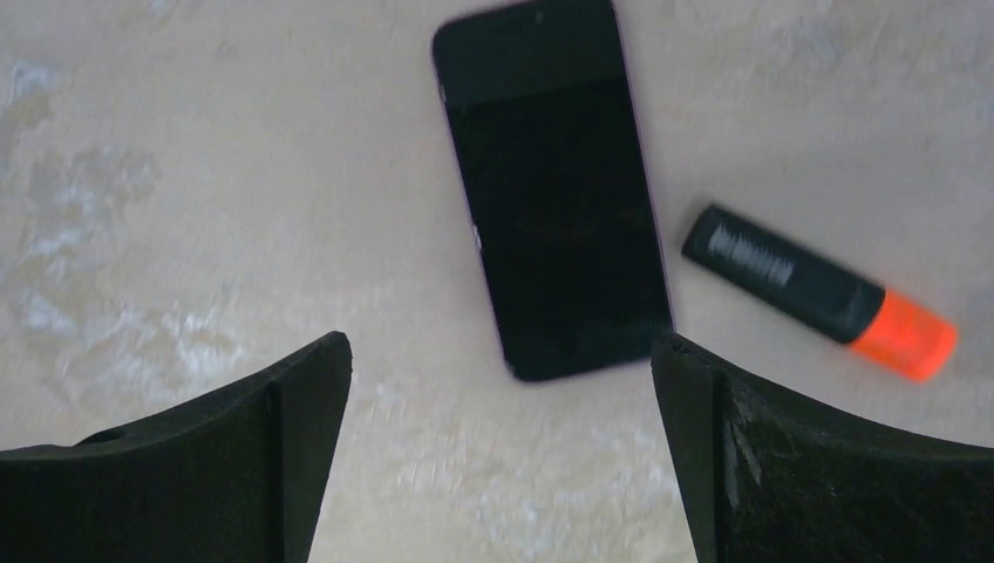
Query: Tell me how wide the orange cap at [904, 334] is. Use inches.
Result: From the image, the width of the orange cap at [904, 334] is estimated at 1.3 inches.
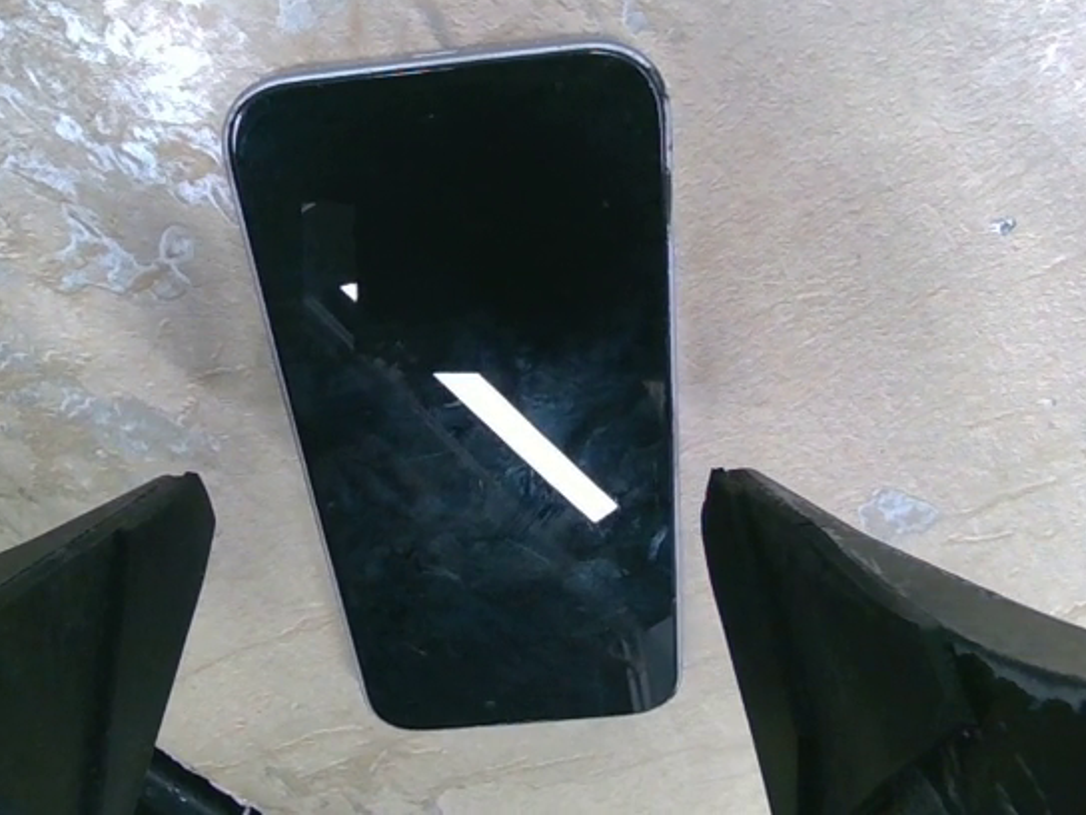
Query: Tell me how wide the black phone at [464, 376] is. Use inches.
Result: From the image, the width of the black phone at [464, 376] is estimated at 2.7 inches.
